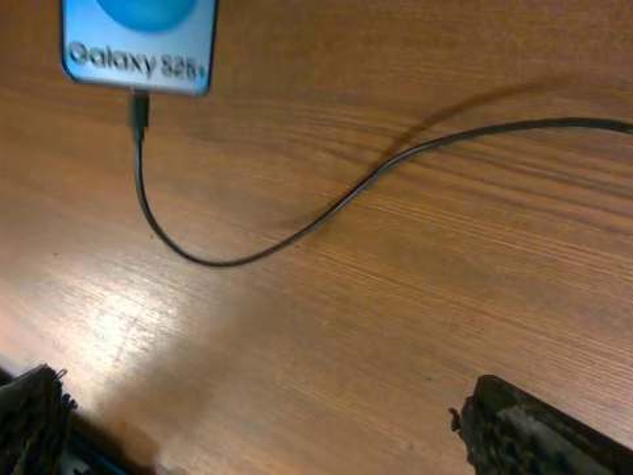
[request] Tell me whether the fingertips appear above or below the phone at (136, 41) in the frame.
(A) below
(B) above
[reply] (A)
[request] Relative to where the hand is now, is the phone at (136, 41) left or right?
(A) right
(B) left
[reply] (B)
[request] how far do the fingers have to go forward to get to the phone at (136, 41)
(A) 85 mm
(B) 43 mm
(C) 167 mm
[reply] (C)
